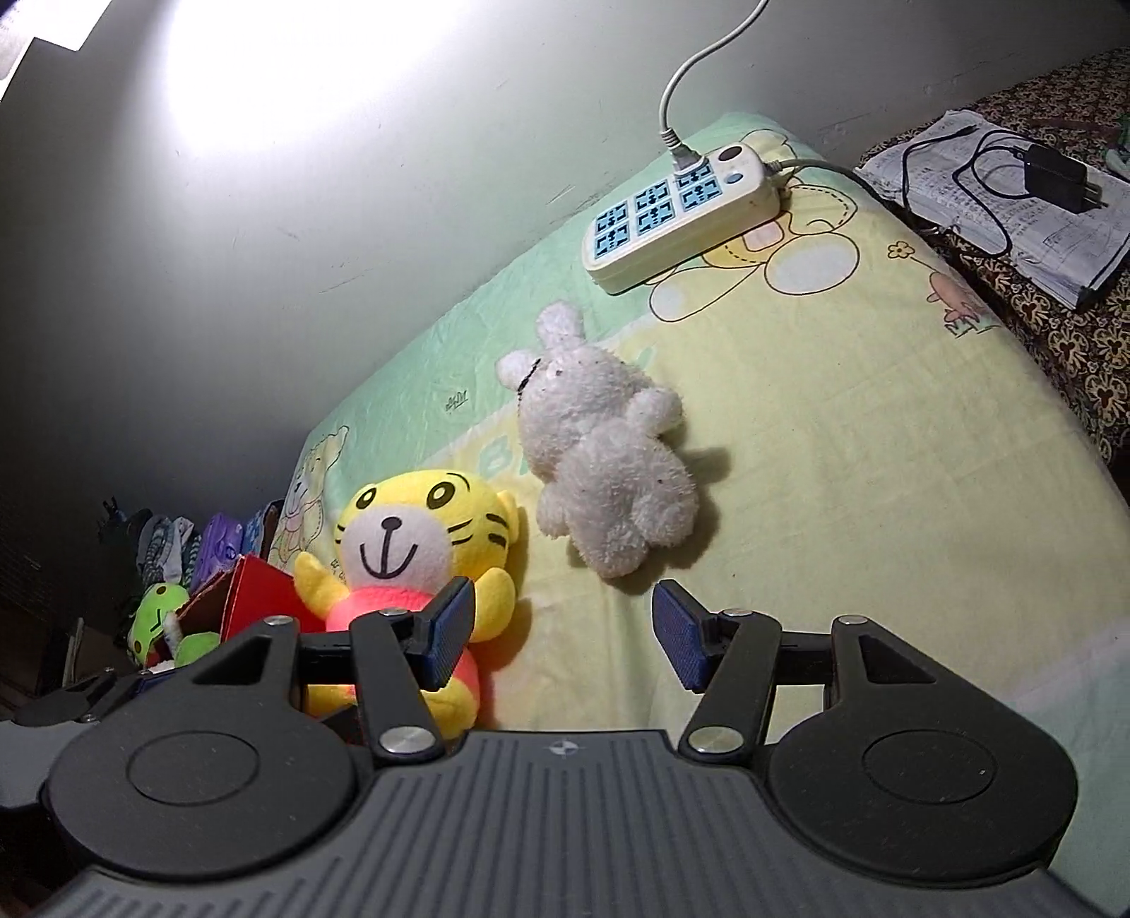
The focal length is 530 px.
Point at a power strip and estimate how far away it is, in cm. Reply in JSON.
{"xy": [684, 215], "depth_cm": 36.4}
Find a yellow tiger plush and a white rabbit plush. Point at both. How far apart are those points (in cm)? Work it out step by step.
Yellow tiger plush: pixel (417, 530), depth ≈ 30.2 cm
White rabbit plush: pixel (594, 416), depth ≈ 27.0 cm
Offset in the image plane ≈ 12.1 cm
Depth offset = 30.2 − 27.0 = 3.2 cm
Straight-line distance = √(offset in the image plane² + depth offset²) = √(12.1² + 3.2²) = 12.5 cm
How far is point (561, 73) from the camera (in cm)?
44.4
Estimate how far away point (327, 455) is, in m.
0.66
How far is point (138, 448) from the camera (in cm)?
78.1
